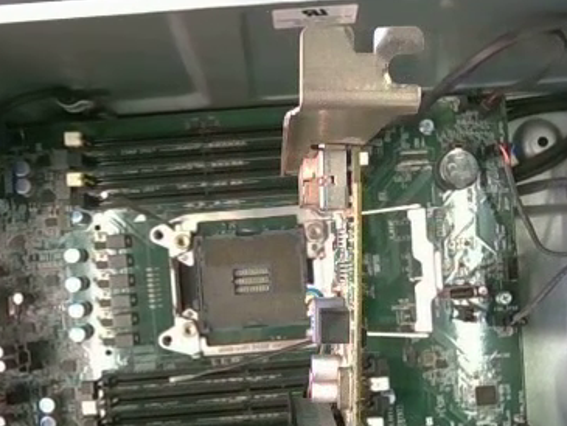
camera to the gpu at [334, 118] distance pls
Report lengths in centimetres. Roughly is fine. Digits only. 13
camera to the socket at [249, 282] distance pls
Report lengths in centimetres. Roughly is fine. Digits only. 32
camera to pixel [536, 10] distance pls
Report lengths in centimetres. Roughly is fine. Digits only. 21
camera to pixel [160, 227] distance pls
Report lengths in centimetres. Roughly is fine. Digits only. 32
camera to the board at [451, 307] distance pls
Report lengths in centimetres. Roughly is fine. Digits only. 32
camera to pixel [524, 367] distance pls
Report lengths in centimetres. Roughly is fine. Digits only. 32
